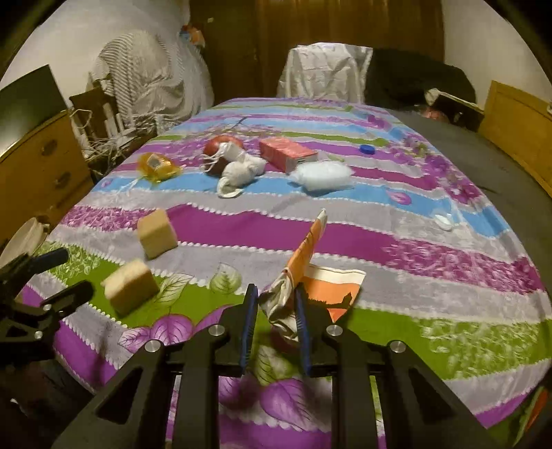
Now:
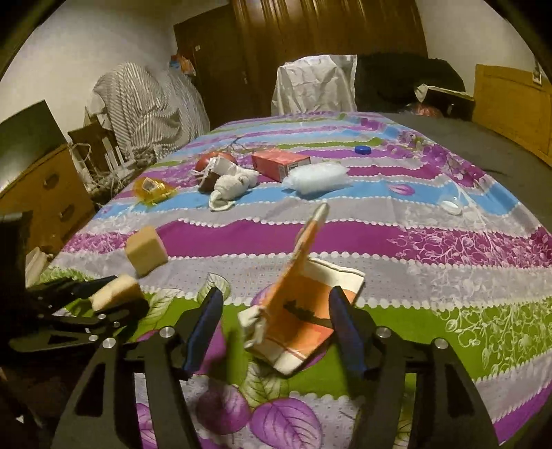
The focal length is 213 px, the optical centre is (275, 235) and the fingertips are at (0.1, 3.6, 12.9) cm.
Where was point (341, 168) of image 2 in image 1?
[346, 169]
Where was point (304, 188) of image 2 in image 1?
[310, 185]
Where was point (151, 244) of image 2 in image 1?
[164, 229]
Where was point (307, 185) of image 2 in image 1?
[313, 183]
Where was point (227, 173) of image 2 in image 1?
[237, 160]
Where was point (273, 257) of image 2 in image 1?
[280, 253]
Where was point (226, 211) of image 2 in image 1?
[233, 199]
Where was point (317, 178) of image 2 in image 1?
[323, 177]
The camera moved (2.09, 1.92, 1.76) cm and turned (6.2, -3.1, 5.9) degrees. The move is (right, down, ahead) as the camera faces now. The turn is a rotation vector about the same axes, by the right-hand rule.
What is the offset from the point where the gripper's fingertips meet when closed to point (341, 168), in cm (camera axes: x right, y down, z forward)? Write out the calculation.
In image 1: (346, 169)
Lens distortion: small
Corrected for the turn = (346, 169) rotated by (-6.2, 3.1, -5.9) degrees = (351, 185)
Shift in y = 185 - 168 = 17 px
Pixels from centre = 185 - 235 = -50 px
Depth = (focal length * move down - pixels from centre * move ahead) / shift = (213 * 1.92 - (-50) * 1.76) / 17 = (408.96 - (-88)) / 17 = 496.96 / 17 = 29.2 cm
Right of the camera ≈ 9.7 cm
Down from the camera ≈ -9.9 cm
From the fingertips = (right, down, depth) - fingertips = (9.7, -9.9, 29.2) - (0.1, 3.6, 12.9) = (9.6, -13.5, 16.3) cm
Between the fingers? no
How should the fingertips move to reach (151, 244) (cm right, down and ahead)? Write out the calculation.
In image 1: (164, 229)
Lens distortion: too large to triangulate
Estimated depth ≈ 19.3 cm
Right of the camera ≈ -12.7 cm
Down from the camera ≈ 0.9 cm
From the fingertips = (right, down, depth) - fingertips = (-12.7, 0.9, 19.3) - (0.1, 3.6, 12.9) = (-12.8, -2.7, 6.4) cm
Between the fingers? no
